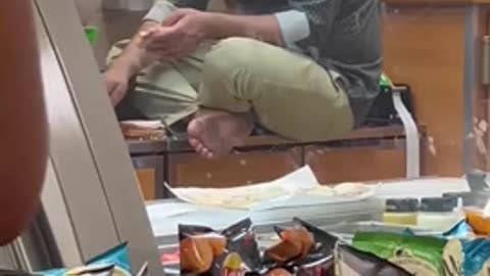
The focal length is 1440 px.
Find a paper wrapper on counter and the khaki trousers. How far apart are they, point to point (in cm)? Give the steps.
Paper wrapper on counter: at (143, 130), depth ≈ 382.1 cm
Khaki trousers: at (248, 89), depth ≈ 406.7 cm
Gap in the image plane ≈ 30.4 cm
Depth gap = 406.7 - 382.1 = 24.6 cm
Straight-line distance = √(gap in the image plane² + depth gap²) = √(30.4² + 24.6²) = 39.1 cm
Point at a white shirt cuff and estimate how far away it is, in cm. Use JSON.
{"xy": [293, 26], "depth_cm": 419.2}
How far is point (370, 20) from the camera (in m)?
4.449
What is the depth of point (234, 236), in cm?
310.2
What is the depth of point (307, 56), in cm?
423.7
